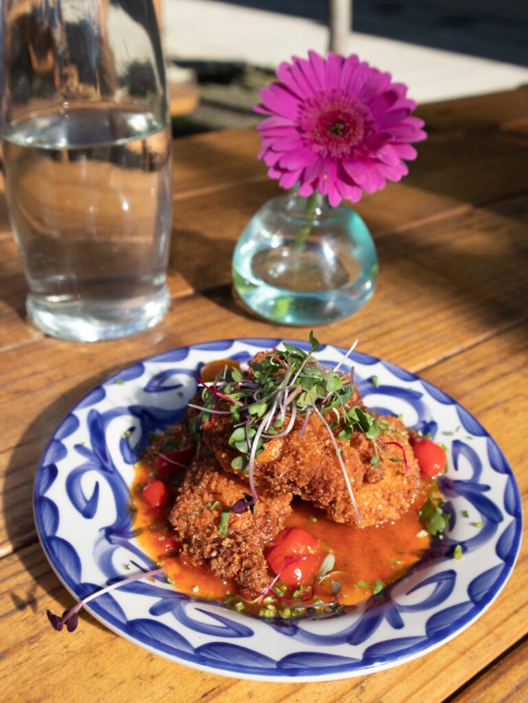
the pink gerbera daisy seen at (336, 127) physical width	0.095 metres
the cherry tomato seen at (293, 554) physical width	0.025 metres
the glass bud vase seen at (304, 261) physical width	0.083 metres
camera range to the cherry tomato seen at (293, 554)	0.525 metres
